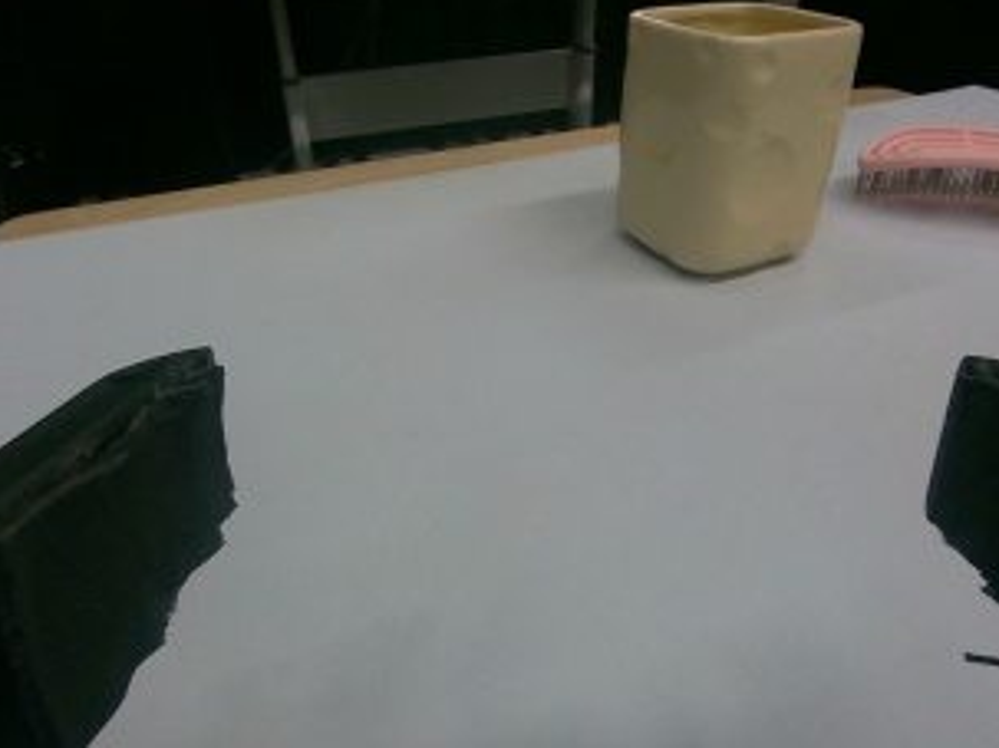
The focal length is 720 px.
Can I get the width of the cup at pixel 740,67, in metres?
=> About 0.100 metres, judging by the image.
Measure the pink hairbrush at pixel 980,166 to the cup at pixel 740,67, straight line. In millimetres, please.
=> Approximately 210 millimetres.
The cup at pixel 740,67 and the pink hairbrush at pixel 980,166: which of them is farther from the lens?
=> My answer is the pink hairbrush.
